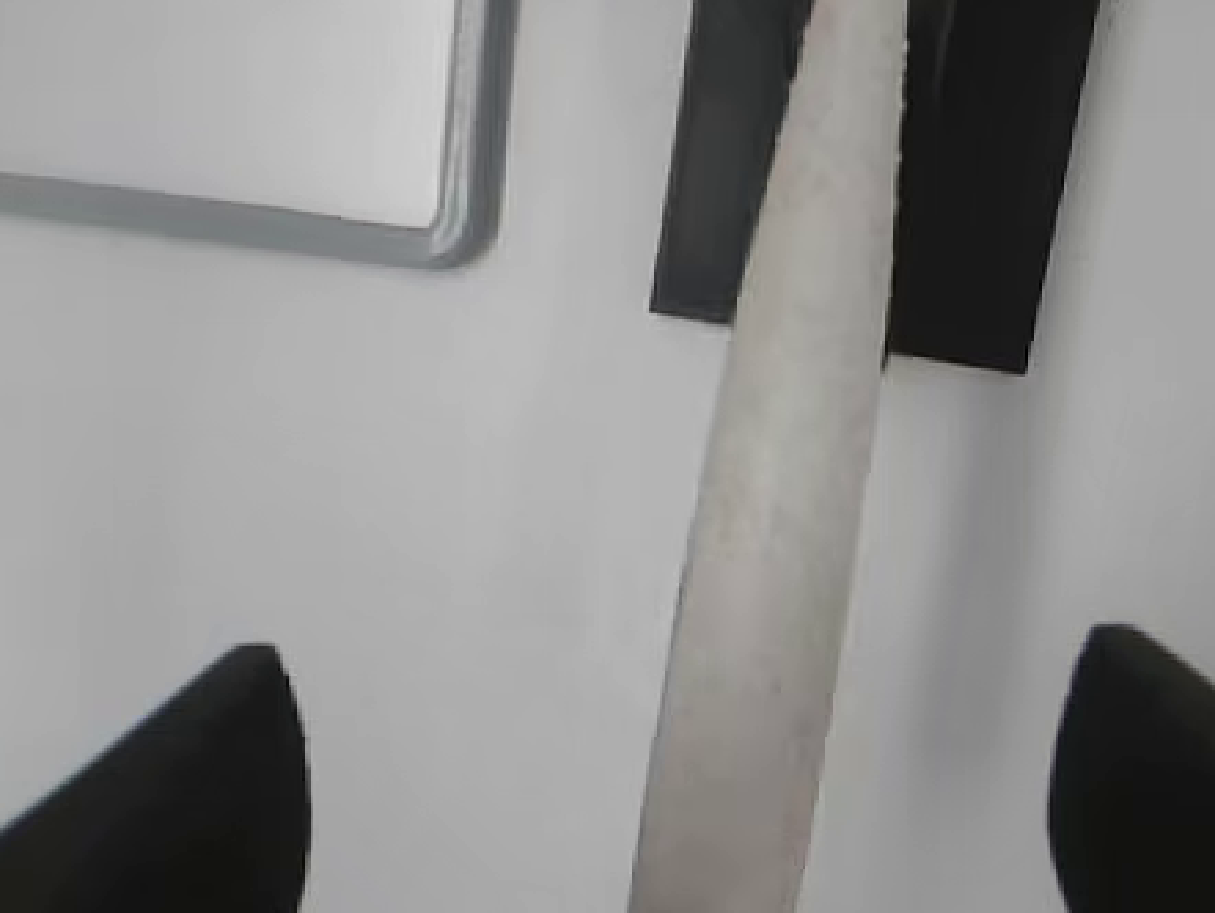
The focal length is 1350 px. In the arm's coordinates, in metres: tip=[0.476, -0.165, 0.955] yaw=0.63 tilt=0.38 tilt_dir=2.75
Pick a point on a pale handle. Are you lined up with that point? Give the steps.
Pale handle: at (760, 545)
Spot straight below the gripper: (728, 678)
Error right in the image ≈ 0.004 m
Error up in the image ≈ 0.013 m
Image right, in the arm's axes = (cos(yaw), sin(yaw)) = (cos(0.63), sin(0.63)) = (0.808, 0.589)
Image up, in the arm's axes = (-sin(yaw), cos(yaw)) = (-0.589, 0.808)
Move = error right × image right + error up × image up = 0.004 × (0.808, 0.589) + 0.013 × (-0.589, 0.808) = (-0.004, 0.013) m
Target = tip + move = (0.476, -0.165) + (-0.004, 0.013) = (0.472, -0.152) m
Length of the move = √((-0.004)² + 0.013²) = 0.014 m
Lined up (within 0.02 m)? 0.014 < 0.02, so yes
